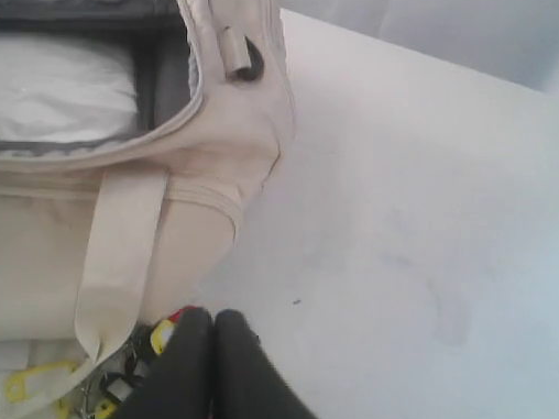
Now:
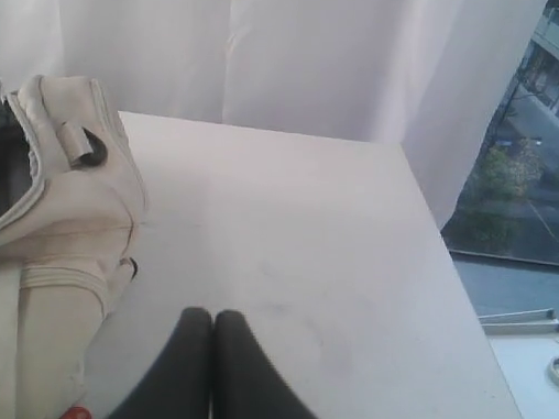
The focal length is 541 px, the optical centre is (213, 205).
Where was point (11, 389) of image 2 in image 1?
[140, 290]
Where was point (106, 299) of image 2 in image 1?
[238, 226]
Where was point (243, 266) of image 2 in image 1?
[370, 208]
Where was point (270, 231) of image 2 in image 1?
[406, 175]
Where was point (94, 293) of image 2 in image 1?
[229, 218]
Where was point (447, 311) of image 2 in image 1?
out of view
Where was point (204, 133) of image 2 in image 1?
[356, 47]
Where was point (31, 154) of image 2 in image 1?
[192, 60]
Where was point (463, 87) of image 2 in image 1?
out of view
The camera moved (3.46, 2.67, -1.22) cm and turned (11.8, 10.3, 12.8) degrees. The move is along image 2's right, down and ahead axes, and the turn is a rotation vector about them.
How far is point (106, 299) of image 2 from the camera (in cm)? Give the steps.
Same point in image 1: (238, 226)
Lens distortion: small
With the camera's turn undone = (238, 226) rotated by (-11.8, -10.3, -12.8) degrees = (157, 345)
Shift in x = 157 − 106 = 51 px
Pixels from centre = 157 − 213 = -56 px
Depth = (focal length × move right − pixels from centre × move ahead) / shift = (541 × 3.46 − (-56) × (-1.22)) / 51 = (1871.86 − 68.32) / 51 = 1803.54 / 51 = 35.4 cm
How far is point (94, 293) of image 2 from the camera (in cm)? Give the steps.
Same point in image 1: (229, 218)
Lens distortion: small
With the camera's turn undone = (229, 218) rotated by (-11.8, -10.3, -12.8) degrees = (146, 339)
Shift in x = 146 − 94 = 52 px
Pixels from centre = 146 − 213 = -67 px
Depth = (focal length × move right − pixels from centre × move ahead) / shift = (541 × 3.46 − (-67) × (-1.22)) / 52 = (1871.86 − 81.74) / 52 = 1790.12 / 52 = 34.4 cm
